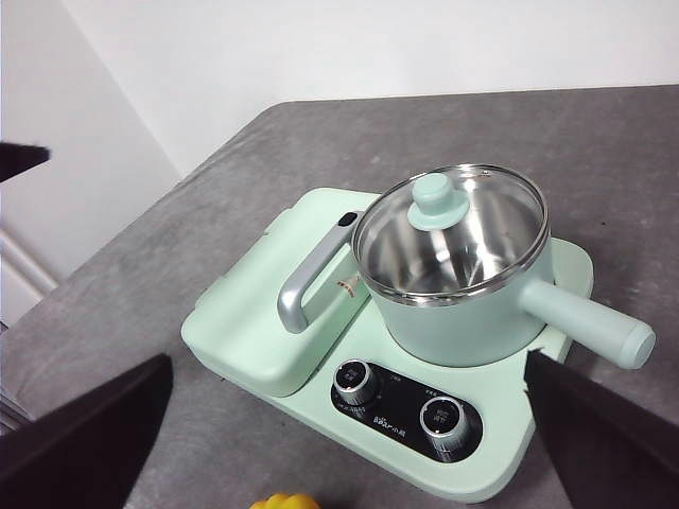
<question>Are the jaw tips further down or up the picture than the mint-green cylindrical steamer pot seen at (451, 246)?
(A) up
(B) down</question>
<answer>B</answer>
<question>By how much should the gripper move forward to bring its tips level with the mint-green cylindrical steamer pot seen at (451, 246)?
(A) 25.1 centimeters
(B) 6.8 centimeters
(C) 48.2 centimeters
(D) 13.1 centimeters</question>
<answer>A</answer>
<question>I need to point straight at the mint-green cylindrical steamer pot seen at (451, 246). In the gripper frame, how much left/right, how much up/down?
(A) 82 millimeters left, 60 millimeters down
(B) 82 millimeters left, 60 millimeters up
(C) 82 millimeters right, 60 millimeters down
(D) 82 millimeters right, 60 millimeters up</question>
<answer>C</answer>
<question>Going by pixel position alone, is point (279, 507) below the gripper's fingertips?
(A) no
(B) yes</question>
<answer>B</answer>
